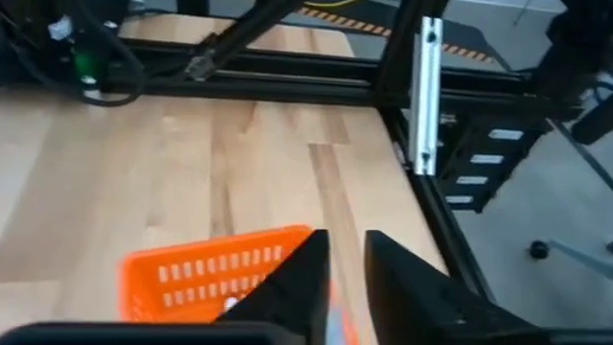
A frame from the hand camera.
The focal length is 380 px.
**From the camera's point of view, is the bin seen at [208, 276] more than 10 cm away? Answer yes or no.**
Yes.

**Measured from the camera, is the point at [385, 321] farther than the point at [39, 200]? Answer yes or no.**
No.

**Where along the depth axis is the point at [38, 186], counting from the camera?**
29.2 cm.

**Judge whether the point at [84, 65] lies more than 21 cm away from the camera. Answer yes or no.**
Yes.

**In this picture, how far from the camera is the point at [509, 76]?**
51.7 cm.

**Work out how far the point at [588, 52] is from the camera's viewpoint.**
42.4 cm.

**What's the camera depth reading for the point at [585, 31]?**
42.5 cm.

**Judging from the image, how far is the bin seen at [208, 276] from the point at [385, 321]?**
17.5 cm.

